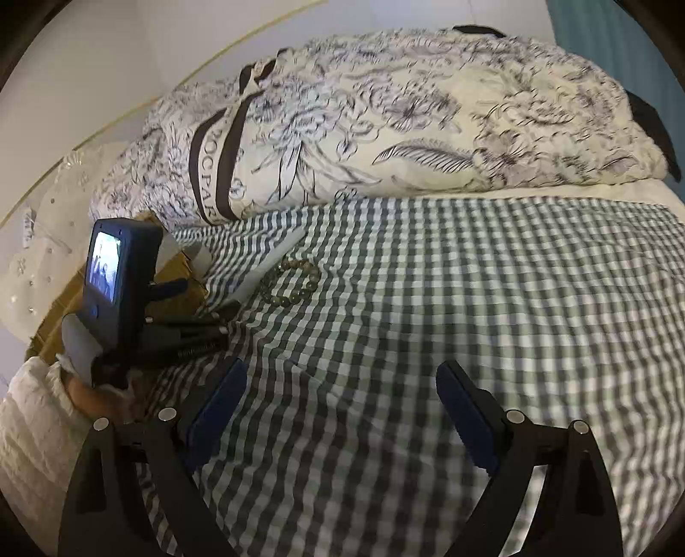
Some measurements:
The nearer to the camera, of pixel (159, 295) and pixel (155, 345), is pixel (155, 345).
distance from pixel (258, 374) to pixel (159, 295) is roughly 5.4 inches
Judging by eye, pixel (521, 399) is 5.5 inches from the camera.
From the viewpoint of this photo, pixel (483, 84) is 10.5 inches away.
Comparing pixel (322, 408) with pixel (258, 374), the nearer to the camera is pixel (322, 408).
